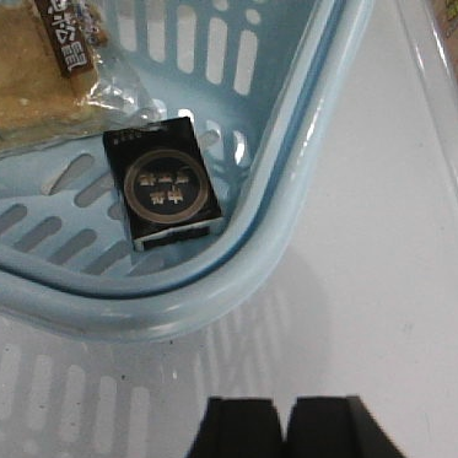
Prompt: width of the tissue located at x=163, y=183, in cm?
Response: Approx. 5.4 cm.

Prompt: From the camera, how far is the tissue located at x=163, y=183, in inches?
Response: Approx. 14.3 in.

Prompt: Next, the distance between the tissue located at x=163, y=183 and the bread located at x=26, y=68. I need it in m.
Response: Approx. 0.100 m.

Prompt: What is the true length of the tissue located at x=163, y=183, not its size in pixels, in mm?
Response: Approx. 75 mm.

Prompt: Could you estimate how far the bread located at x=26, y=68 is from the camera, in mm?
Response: Approx. 350 mm.

